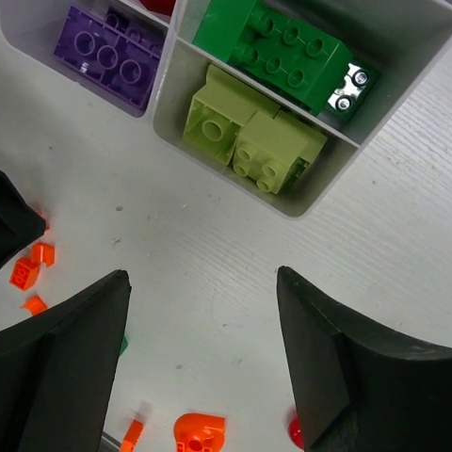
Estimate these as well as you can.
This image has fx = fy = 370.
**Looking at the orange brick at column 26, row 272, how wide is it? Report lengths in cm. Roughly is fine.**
Around 2cm.

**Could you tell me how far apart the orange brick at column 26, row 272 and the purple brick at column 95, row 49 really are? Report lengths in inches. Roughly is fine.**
Around 8in.

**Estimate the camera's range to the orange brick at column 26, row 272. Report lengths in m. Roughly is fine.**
Around 0.31m.

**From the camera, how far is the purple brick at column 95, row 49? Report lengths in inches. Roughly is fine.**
Around 8in.

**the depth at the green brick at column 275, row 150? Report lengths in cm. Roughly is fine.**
Around 19cm.

